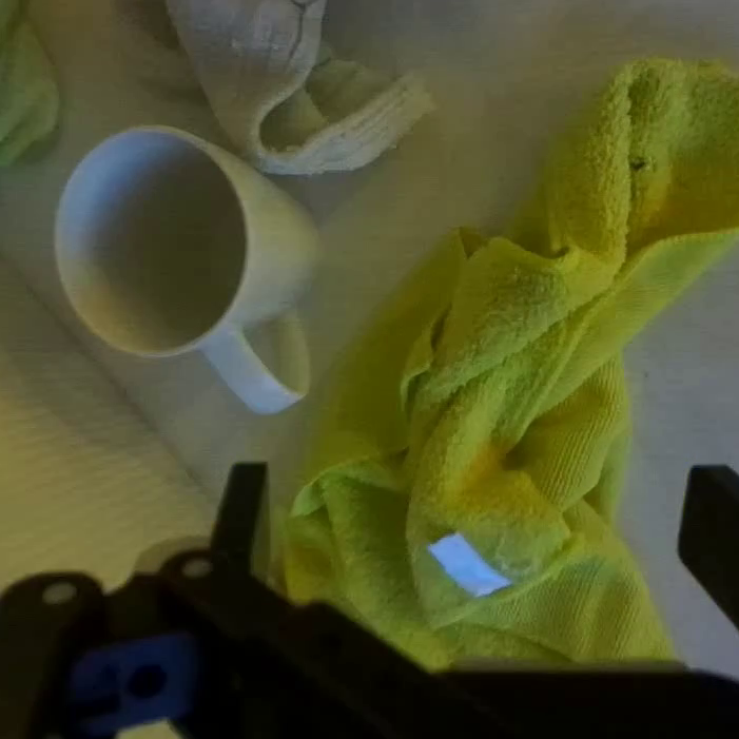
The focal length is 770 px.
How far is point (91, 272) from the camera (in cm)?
29.9
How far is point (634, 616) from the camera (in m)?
0.323
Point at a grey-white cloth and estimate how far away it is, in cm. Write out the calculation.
Position in the image: (316, 112)
Edges: (201, 85), (423, 85)
Size in the image = 423 - 201 = 222 px
True size ≈ 9.3 cm
Distance from the camera = focal length · true size / size in the image = 770 · 9.3 / 222 = 32.3 cm
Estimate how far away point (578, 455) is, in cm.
30.8
